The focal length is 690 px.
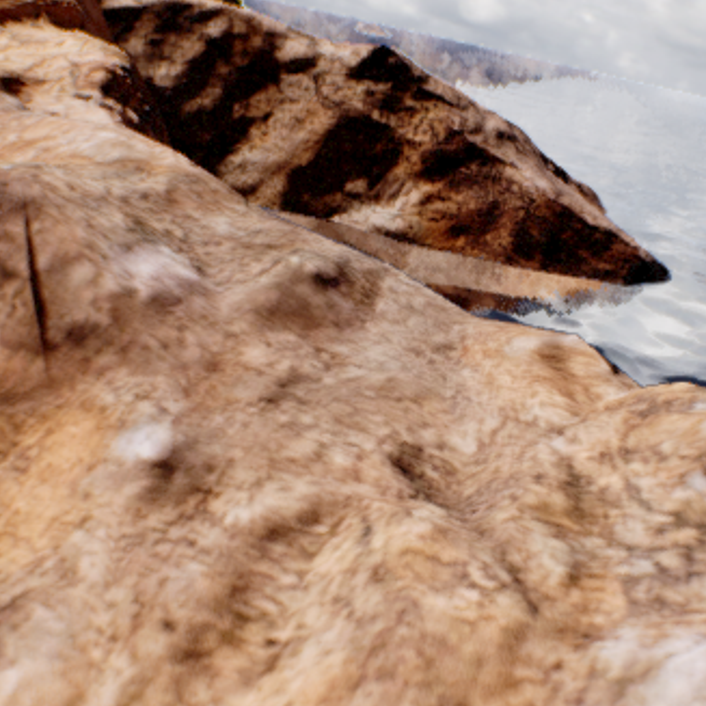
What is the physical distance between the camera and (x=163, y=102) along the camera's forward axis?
41594mm

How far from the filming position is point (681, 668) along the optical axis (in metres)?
5.66

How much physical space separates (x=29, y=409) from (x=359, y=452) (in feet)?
14.4

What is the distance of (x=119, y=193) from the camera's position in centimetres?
1251

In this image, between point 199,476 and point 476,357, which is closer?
point 199,476

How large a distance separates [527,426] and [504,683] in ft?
14.2

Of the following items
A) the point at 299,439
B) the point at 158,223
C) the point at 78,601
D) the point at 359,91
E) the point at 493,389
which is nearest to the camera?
the point at 78,601

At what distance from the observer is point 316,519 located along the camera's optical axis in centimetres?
847

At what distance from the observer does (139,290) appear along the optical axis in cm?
1066

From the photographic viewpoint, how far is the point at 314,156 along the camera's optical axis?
4086 centimetres

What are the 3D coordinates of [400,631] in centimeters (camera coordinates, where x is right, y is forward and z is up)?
(48, 657, -267)

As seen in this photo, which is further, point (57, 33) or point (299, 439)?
point (57, 33)

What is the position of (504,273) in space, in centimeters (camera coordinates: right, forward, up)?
(853, 3784, 445)

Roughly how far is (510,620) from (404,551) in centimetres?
136

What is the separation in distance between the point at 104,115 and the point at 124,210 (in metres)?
18.9

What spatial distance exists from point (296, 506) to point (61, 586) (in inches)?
103

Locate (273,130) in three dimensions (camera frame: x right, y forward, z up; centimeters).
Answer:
(-444, 4147, 1296)

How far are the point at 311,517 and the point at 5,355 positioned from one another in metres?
4.94

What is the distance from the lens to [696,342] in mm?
32960

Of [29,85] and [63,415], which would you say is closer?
[63,415]

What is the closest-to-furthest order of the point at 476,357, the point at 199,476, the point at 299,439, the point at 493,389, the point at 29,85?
the point at 199,476 < the point at 299,439 < the point at 493,389 < the point at 476,357 < the point at 29,85

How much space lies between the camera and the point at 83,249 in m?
10.7

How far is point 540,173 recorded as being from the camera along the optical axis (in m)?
41.9
